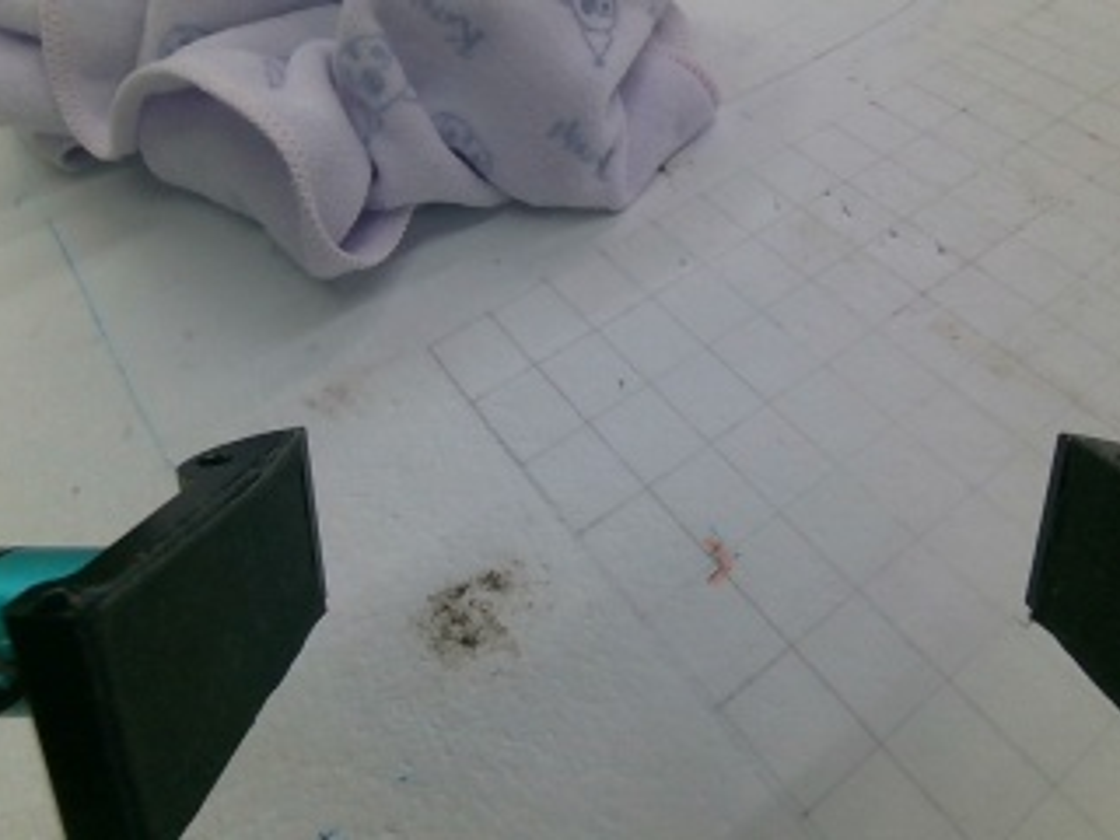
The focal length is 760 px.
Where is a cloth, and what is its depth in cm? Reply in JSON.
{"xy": [334, 113], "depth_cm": 20.4}
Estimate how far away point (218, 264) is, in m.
0.23
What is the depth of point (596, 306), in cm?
21.5
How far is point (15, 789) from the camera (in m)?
0.14
